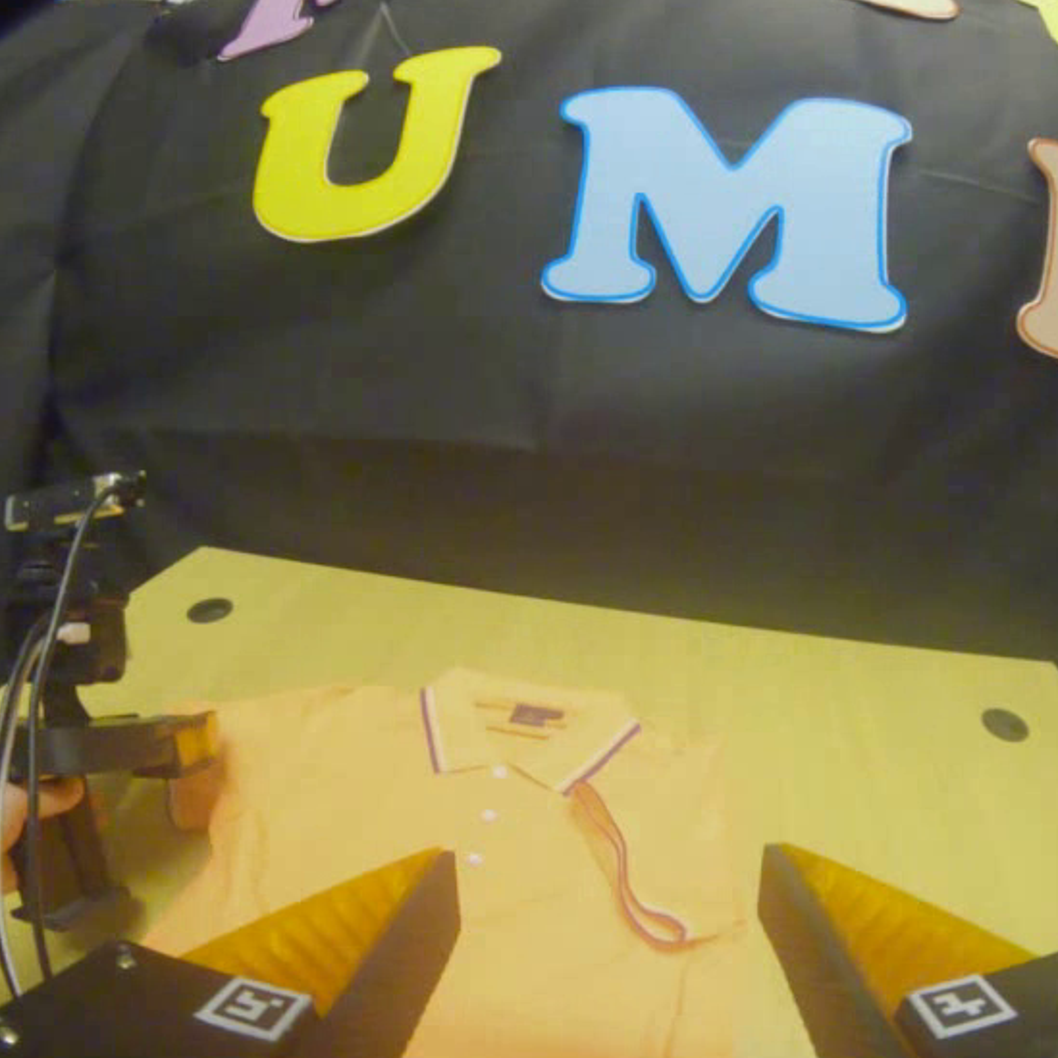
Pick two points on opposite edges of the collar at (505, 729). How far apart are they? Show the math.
Real span ≈ 15.4 cm
Opposite edges: (422, 716), (620, 748)
Span in the image = sqrt((620 - 422)^2 + (748 - 716)^2) = 201 px
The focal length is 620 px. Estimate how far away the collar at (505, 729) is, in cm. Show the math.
Distance from the camera = focal length * real span / span in the image = 620 * 15.4 / 201 = 47.5 cm
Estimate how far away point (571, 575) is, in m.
0.670
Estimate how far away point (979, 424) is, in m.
0.534
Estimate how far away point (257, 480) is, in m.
0.671
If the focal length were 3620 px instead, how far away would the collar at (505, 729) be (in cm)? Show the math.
Distance from the camera = focal length * real span / span in the image = 3620 * 15.4 / 201 = 277.4 cm
